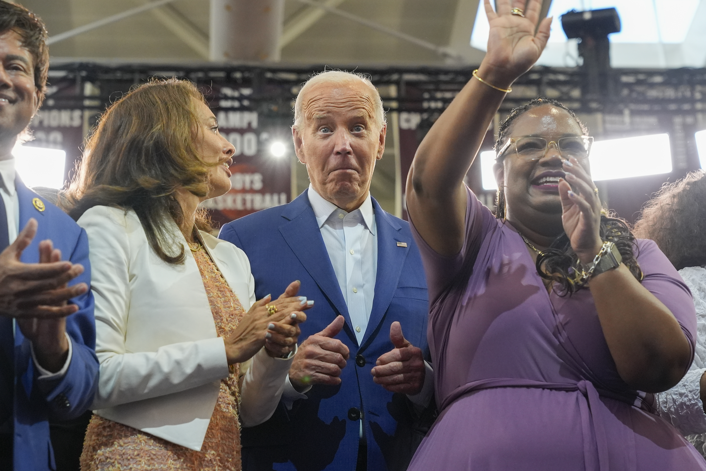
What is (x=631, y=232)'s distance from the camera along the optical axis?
172cm

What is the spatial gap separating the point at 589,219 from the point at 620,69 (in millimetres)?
6406

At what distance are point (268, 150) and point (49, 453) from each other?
18.7 feet

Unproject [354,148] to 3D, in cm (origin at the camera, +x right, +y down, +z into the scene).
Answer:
(0, -31, 233)

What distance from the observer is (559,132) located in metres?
1.63

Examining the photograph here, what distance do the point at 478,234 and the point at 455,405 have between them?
389 mm

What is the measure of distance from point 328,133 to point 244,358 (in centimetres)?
108

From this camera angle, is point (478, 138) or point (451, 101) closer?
point (478, 138)

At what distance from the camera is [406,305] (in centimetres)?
209

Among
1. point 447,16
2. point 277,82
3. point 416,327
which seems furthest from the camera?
point 447,16

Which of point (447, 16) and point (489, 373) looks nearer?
point (489, 373)

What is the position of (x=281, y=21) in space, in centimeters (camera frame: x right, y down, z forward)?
(-71, -213, 661)

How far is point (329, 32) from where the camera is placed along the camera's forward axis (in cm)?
885

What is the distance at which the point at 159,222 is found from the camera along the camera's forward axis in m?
1.71

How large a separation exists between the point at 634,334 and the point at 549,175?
437 mm

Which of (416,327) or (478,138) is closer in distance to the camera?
(478,138)

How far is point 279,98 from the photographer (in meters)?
6.79

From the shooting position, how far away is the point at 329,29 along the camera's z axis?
8.80 metres

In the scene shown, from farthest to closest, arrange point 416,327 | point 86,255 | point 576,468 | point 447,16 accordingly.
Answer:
1. point 447,16
2. point 416,327
3. point 86,255
4. point 576,468

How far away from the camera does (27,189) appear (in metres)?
1.49

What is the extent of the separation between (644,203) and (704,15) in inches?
132

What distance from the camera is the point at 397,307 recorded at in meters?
2.07

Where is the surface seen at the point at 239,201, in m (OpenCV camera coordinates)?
(-1.17, -0.35, 6.84)
